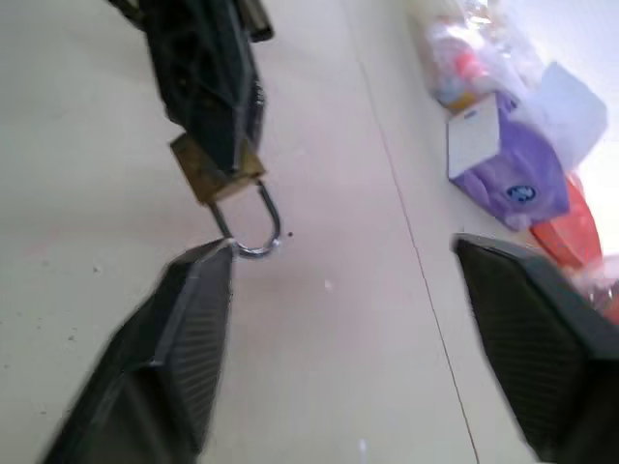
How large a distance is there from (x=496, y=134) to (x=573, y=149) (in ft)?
0.296

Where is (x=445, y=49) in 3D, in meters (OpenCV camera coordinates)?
(0.147, -0.190, 0.398)

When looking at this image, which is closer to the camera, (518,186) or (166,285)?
(166,285)

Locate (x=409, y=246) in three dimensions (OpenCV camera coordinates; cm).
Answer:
(8.2, 1.2, 30.0)

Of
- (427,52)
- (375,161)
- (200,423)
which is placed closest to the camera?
(200,423)

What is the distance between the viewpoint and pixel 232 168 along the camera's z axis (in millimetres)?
110

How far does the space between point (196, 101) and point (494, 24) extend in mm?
457

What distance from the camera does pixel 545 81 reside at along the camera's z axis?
1.108 feet

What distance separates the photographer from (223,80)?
0.106 meters

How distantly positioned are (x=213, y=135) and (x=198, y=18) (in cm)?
3.1

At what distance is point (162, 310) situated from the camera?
0.065 meters

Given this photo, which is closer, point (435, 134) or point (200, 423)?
point (200, 423)

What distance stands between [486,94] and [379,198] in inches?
7.12

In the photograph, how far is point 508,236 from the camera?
0.401 m

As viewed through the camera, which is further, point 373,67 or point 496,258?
point 373,67

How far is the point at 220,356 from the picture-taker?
0.081m

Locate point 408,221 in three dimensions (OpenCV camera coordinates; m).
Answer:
(0.085, -0.007, 0.314)

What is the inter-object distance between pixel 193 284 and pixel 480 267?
62 mm

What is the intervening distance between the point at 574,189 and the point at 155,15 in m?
0.514

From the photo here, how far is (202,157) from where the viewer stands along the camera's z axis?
11.5cm

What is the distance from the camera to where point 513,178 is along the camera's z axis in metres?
0.347

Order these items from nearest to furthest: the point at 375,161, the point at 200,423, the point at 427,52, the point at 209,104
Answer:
the point at 200,423 → the point at 209,104 → the point at 375,161 → the point at 427,52

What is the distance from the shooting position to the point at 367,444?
0.685 ft
